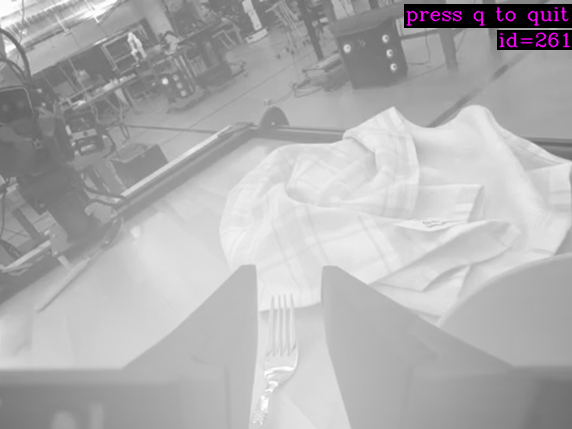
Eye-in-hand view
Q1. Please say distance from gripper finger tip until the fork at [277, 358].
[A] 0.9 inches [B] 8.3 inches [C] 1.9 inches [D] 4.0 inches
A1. [B]

